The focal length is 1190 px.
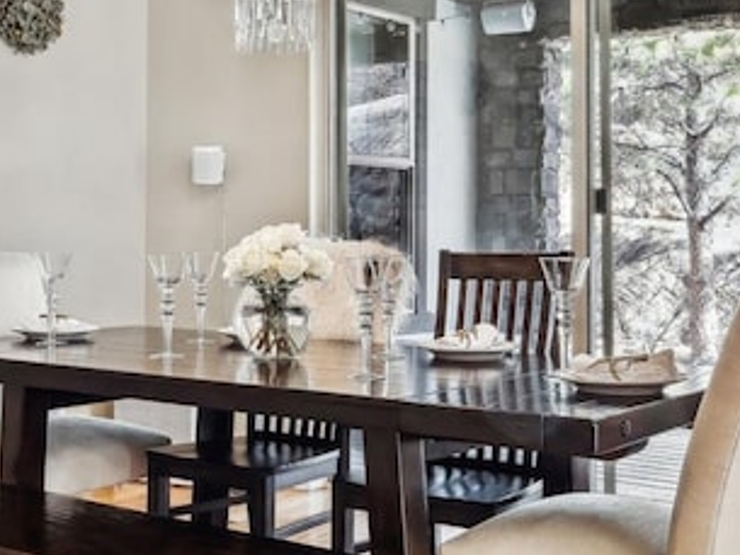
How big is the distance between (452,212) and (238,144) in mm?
1064

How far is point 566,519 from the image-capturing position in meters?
2.24

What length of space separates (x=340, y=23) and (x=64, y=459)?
2395 millimetres

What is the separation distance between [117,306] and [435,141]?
1614 millimetres

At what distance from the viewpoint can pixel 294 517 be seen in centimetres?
436

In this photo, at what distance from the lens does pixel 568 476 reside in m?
2.81

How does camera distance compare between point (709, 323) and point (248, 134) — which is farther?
point (248, 134)

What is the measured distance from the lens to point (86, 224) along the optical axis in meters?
5.01

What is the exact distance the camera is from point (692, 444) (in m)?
1.99

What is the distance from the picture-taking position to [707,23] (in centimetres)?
393

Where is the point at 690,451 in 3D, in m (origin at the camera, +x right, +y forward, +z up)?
(0.52, 2.00, -0.28)

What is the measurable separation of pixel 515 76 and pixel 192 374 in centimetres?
227

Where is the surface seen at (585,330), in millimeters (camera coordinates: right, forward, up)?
(733, 4145, -181)

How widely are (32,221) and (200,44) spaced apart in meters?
1.07

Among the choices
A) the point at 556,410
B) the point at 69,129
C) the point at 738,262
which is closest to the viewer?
the point at 556,410

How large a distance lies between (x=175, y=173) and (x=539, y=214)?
1749 mm

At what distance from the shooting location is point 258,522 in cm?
312

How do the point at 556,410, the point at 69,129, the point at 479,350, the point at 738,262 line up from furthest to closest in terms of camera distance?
1. the point at 69,129
2. the point at 738,262
3. the point at 479,350
4. the point at 556,410

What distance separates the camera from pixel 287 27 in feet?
10.6

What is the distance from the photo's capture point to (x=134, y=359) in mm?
2741

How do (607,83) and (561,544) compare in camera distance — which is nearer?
(561,544)

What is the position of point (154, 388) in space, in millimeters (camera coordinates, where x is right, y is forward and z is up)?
(-452, 2480, -233)

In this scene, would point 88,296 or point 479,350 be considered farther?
point 88,296
